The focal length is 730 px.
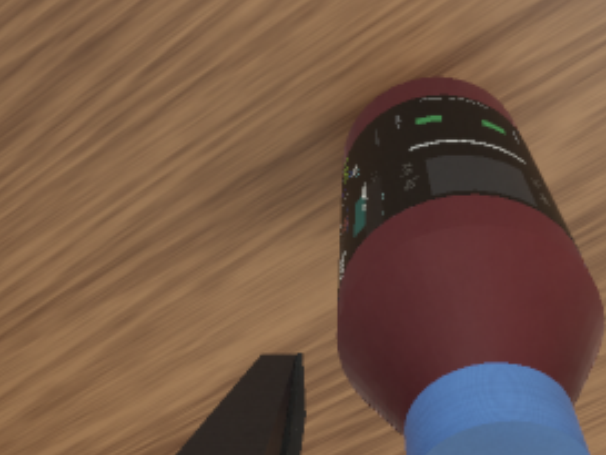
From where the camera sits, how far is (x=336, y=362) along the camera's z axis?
0.863 feet

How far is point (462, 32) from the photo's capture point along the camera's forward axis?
0.653 feet

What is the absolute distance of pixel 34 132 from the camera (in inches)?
8.82

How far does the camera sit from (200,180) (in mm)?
229

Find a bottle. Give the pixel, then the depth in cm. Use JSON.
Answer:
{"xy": [467, 314], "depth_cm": 12.6}

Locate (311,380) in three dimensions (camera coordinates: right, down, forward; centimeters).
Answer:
(0.4, 5.5, 26.8)

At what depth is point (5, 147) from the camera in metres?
0.23

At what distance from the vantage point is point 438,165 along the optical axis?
15.7 cm

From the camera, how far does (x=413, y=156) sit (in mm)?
165

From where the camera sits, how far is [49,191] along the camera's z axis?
0.23 meters
